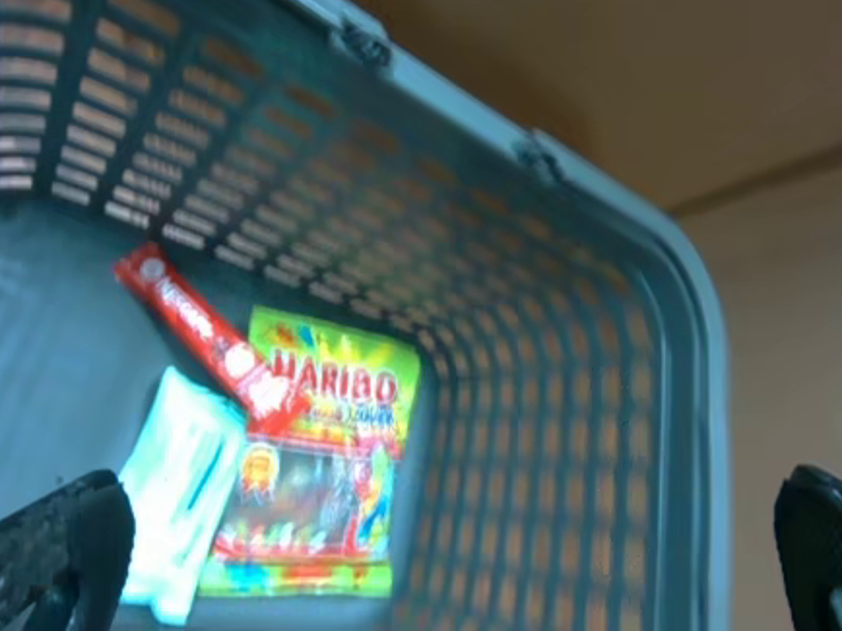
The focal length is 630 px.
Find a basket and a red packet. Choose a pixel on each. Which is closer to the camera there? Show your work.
Basket: at (113, 88), depth ≈ 29.4 cm
Red packet: at (268, 391), depth ≈ 43.2 cm
Compare the depths: 29.4 < 43.2
Closer: basket
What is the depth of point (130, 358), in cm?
40.2
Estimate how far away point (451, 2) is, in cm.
44.2
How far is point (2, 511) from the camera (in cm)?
34.5
